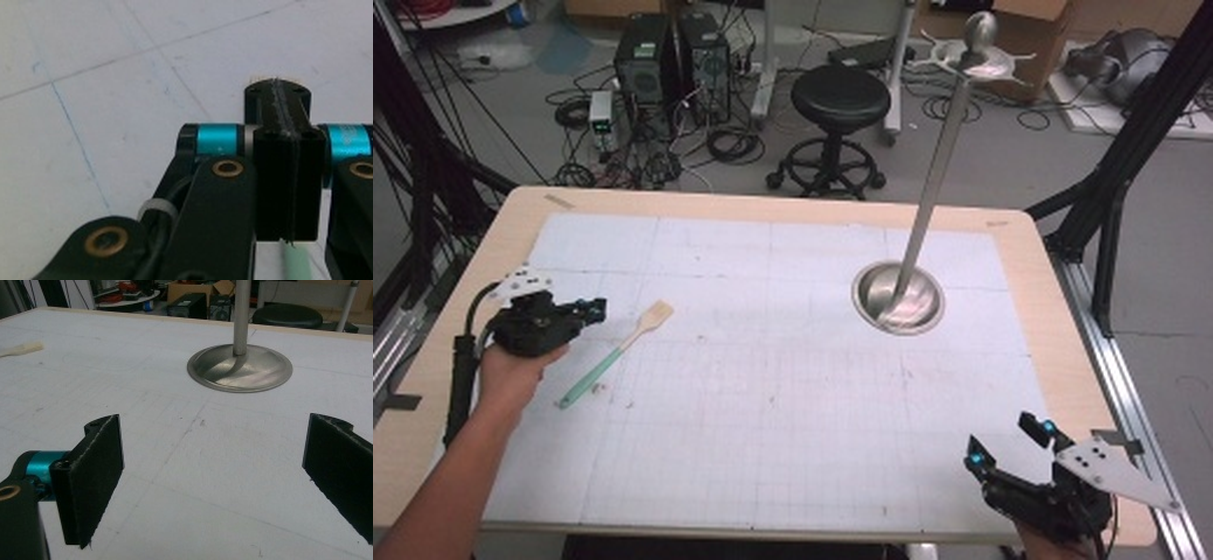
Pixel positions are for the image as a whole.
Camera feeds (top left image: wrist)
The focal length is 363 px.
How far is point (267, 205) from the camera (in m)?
0.076
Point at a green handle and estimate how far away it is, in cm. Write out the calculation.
Position in the image: (297, 270)
Edge pixels: (283, 268), (310, 268)
Size in the image = 310 − 283 = 27 px
Actual size ≈ 1.1 cm
Depth = focal length × actual size / size in the image = 363 × 1.1 / 27 = 14.8 cm
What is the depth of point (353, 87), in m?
0.227
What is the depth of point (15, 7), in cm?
24.4
